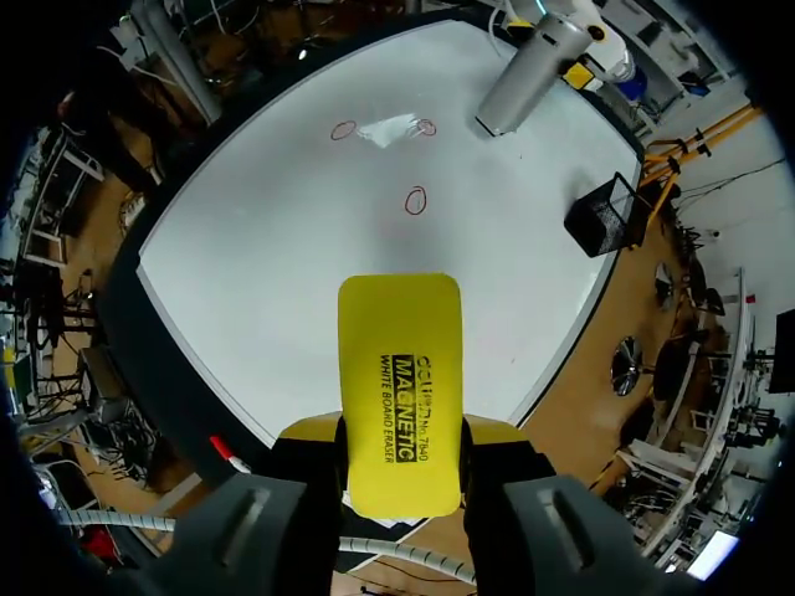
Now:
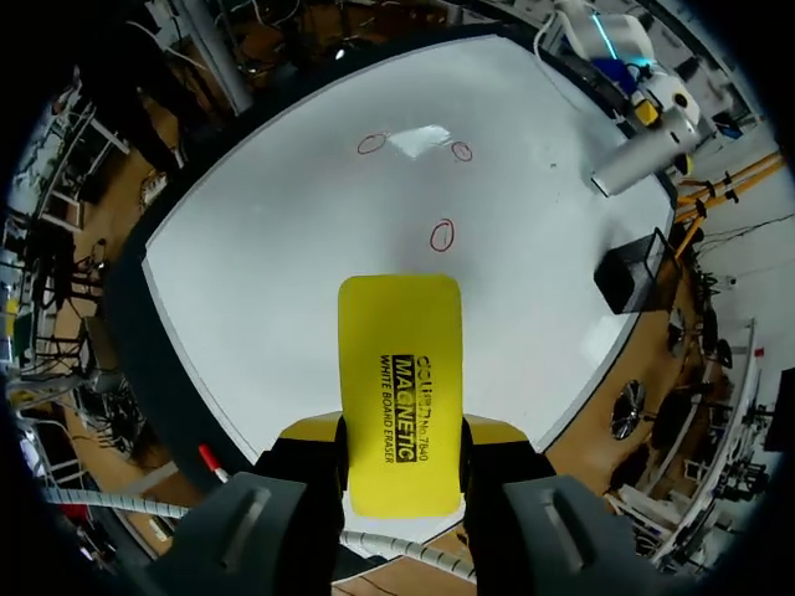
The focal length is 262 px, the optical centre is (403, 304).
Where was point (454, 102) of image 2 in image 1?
[413, 85]
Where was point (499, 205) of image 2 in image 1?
[466, 171]
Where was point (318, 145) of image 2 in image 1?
[292, 140]
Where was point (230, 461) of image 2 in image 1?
[245, 452]
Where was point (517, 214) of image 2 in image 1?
[483, 177]
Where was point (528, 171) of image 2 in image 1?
[489, 139]
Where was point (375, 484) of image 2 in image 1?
moved
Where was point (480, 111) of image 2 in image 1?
[438, 90]
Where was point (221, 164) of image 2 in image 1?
[202, 170]
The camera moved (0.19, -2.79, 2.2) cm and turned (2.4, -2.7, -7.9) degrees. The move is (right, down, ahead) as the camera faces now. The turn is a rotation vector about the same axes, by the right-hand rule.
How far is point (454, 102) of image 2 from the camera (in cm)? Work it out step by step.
Match in image 1: (413, 85)
Lens distortion: too large to triangulate
Estimated depth ≈ 30.0 cm
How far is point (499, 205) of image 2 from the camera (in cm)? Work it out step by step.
Match in image 1: (466, 171)
Lens distortion: too large to triangulate
Estimated depth ≈ 28.5 cm
